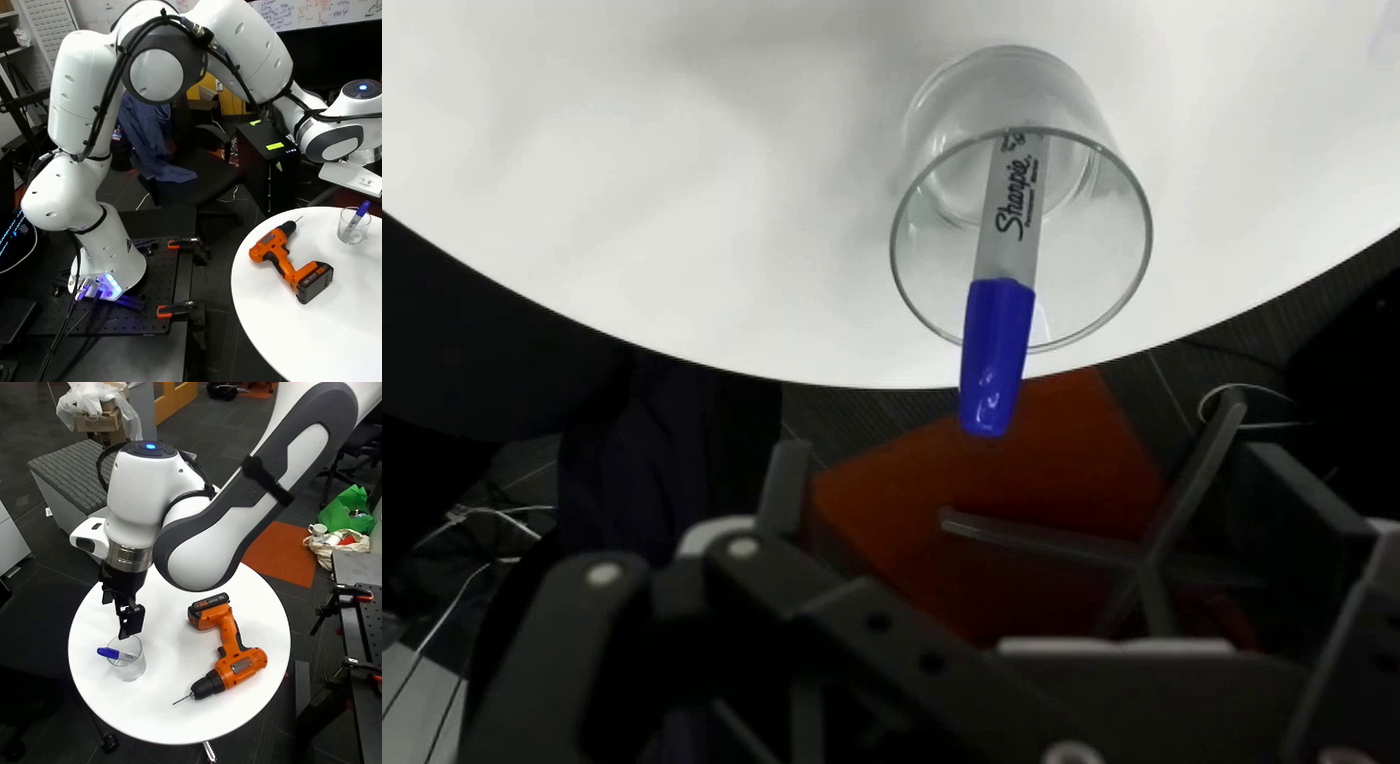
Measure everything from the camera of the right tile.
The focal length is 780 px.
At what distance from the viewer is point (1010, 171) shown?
276mm

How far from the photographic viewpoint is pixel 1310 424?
130.9cm

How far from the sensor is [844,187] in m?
0.334

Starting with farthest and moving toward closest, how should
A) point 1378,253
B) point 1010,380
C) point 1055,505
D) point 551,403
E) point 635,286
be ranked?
1. point 1055,505
2. point 1378,253
3. point 551,403
4. point 635,286
5. point 1010,380

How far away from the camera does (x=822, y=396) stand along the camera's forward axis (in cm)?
140.8

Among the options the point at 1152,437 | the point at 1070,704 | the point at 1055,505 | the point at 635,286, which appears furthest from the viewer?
the point at 1055,505

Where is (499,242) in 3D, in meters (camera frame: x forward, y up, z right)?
(0.355, 0.064, -0.180)

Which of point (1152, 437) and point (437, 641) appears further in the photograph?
point (437, 641)

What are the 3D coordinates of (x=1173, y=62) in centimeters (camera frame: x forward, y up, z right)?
(29.8, 12.1, 10.7)

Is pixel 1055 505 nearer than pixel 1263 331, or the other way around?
pixel 1263 331

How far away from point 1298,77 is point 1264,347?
109.4cm

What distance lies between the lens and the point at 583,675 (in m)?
0.087

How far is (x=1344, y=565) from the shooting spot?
0.404 ft

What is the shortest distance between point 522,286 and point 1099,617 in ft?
5.056

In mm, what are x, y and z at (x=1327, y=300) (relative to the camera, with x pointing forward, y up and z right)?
(1231, 126, 679)

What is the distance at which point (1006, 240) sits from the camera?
267 mm

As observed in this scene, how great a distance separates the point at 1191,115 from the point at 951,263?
0.112 m

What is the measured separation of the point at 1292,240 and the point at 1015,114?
0.179m

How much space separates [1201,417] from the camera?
138.5 centimetres

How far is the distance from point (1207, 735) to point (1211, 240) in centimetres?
30.0

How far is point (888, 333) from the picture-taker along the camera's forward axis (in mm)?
381

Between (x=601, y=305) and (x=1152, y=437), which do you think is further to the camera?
(x=1152, y=437)
